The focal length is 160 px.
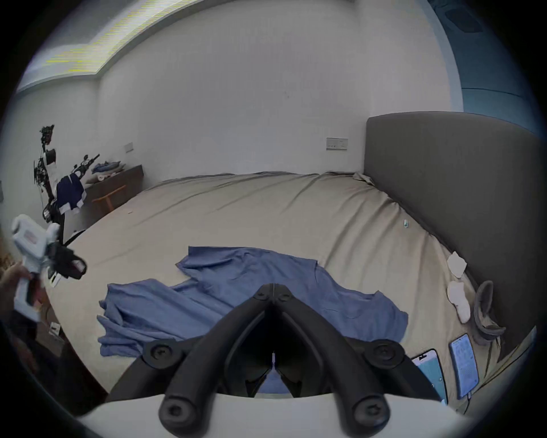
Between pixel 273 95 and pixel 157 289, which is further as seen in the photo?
pixel 273 95

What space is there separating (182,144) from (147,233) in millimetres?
1082

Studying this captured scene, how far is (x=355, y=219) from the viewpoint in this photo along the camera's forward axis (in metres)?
0.59

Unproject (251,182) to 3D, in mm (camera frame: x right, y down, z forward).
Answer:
(-152, -254, 1098)

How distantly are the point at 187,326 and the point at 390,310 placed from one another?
0.43m

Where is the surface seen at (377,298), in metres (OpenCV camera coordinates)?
(0.237, 0.179, 0.292)

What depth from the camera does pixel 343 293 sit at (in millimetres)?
320

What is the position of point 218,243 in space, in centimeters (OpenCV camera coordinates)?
(-17.9, 7.9, 51.0)

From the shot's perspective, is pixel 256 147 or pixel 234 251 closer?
pixel 234 251

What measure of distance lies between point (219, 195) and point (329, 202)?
610 millimetres

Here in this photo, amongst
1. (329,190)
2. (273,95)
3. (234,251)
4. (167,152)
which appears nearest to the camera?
(234,251)

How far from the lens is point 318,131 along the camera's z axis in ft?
3.73

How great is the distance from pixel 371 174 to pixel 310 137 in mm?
554

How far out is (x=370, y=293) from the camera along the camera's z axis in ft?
1.01

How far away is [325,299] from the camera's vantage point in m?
0.31

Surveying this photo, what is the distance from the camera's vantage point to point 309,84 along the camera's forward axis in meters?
0.95

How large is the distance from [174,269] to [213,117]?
1.27 m

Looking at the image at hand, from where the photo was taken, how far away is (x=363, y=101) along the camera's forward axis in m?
0.95

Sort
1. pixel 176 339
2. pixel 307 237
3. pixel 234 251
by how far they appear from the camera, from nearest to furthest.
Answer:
pixel 176 339, pixel 234 251, pixel 307 237

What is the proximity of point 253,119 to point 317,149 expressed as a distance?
0.57 meters

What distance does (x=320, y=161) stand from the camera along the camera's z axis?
125.5cm

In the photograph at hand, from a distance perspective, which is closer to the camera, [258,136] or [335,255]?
[335,255]

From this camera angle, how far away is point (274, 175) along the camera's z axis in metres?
1.25
